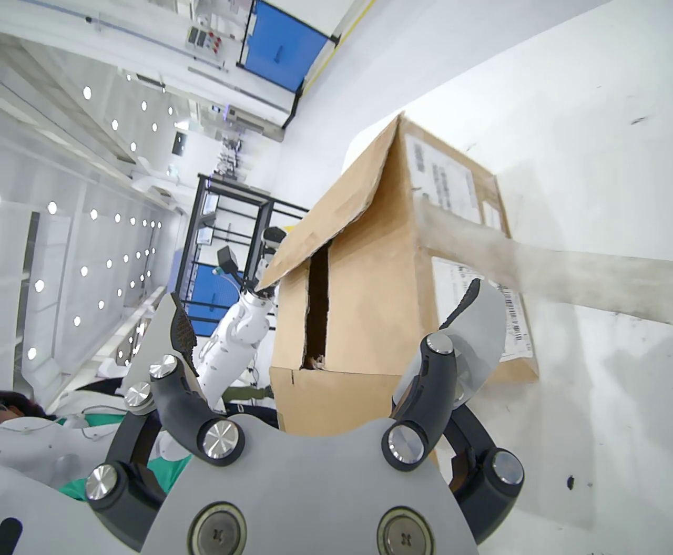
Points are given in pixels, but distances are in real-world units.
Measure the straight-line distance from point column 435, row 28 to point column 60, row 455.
2.389 m

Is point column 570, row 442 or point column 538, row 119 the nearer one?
point column 570, row 442

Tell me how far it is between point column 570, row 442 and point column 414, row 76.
2.026 m

